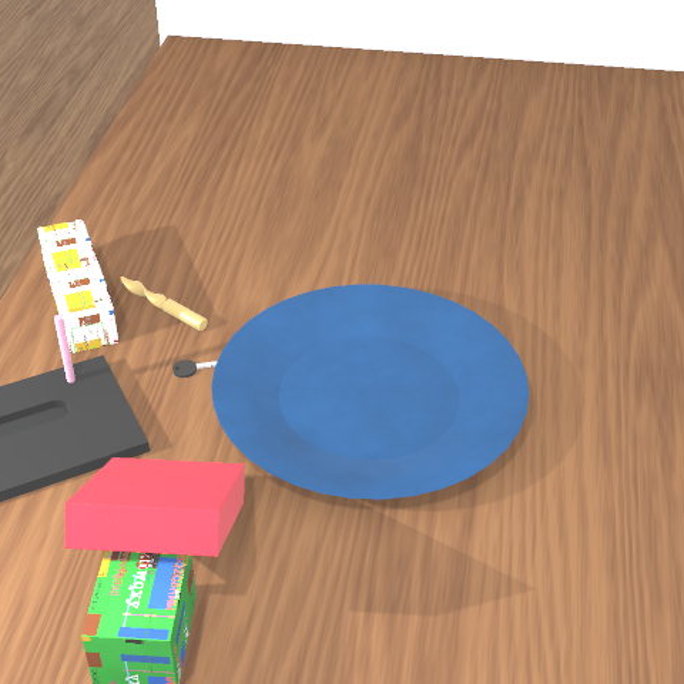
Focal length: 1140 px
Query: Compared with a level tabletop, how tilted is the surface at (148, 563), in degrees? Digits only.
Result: 0
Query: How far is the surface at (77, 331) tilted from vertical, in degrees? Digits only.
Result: 0
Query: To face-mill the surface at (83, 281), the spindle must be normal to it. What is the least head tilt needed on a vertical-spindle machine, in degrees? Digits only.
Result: 0
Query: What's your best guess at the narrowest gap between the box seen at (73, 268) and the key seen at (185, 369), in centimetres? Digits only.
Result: 6
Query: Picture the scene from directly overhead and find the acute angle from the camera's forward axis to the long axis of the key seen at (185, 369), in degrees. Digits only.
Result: 68
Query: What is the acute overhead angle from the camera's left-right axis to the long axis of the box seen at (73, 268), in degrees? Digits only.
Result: 69
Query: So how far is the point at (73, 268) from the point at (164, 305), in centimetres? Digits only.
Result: 9
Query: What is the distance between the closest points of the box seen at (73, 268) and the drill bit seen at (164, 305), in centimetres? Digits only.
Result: 2
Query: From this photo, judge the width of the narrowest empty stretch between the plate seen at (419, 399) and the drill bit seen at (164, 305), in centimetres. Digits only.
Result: 4
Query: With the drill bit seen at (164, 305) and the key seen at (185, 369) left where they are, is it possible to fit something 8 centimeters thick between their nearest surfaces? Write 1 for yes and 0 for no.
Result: 0
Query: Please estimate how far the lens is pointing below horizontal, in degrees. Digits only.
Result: 40
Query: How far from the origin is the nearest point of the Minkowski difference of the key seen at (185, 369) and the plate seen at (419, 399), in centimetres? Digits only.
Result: 2
